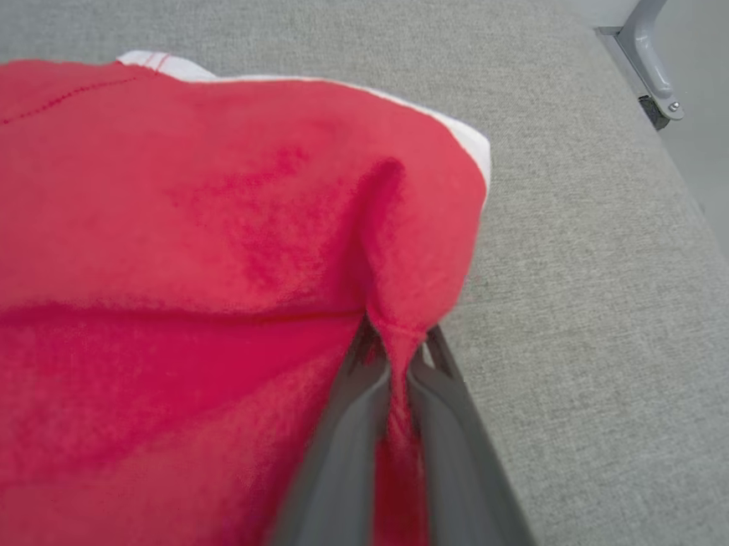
Work out whether the spot at pixel [315, 10] or the spot at pixel [613, 500] is the more distant one. Answer in JSON. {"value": "spot at pixel [315, 10]"}
How far from the camera would you say the spot at pixel [562, 407] is (millimetres)? Answer in JSON. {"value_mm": 135}
Tell me how far into the scene the spot at pixel [526, 185] sits, measured from the camera. (in millimetres) Answer in JSON. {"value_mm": 173}
What's the depth of the spot at pixel [644, 545] in this frame (millimetres)? Answer in JSON. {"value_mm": 120}
